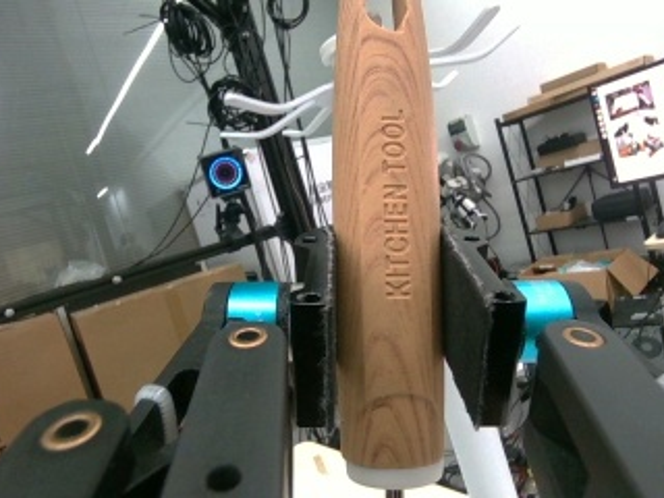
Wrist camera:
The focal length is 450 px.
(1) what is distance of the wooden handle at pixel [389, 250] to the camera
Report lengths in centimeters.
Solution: The depth is 8.7 cm.
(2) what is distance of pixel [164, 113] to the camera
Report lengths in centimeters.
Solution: The depth is 248.2 cm.
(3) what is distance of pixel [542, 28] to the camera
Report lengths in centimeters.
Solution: The depth is 250.1 cm.
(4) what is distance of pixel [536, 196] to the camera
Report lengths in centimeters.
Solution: The depth is 288.2 cm.
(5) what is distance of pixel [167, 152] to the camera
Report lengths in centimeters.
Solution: The depth is 246.4 cm.
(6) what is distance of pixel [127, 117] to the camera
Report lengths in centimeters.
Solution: The depth is 238.0 cm.
